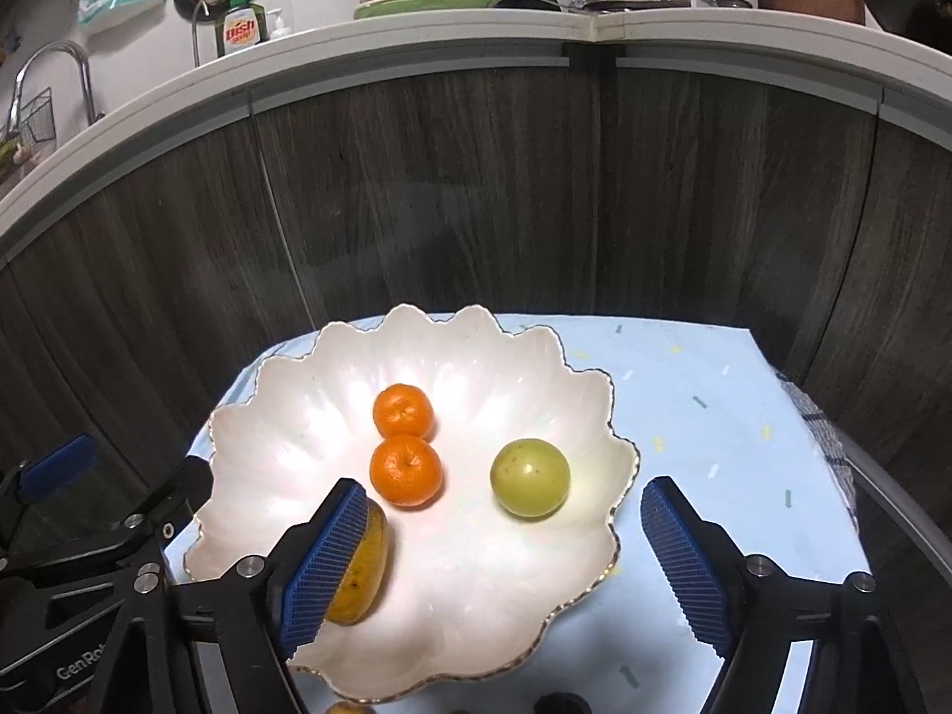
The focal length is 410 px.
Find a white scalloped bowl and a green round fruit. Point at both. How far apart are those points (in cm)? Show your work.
White scalloped bowl: pixel (477, 581), depth ~ 21.7 cm
Green round fruit: pixel (528, 471), depth ~ 22.6 cm
Difference in the image plane ~ 7.4 cm
Depth difference = 22.6 - 21.7 = 0.9 cm
Total distance = sqrt(difference in the image plane**2 + depth difference**2) = sqrt(7.4**2 + 0.9**2) = 7.5 cm
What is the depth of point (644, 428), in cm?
30.4
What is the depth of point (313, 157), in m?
0.368
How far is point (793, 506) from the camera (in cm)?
22.7
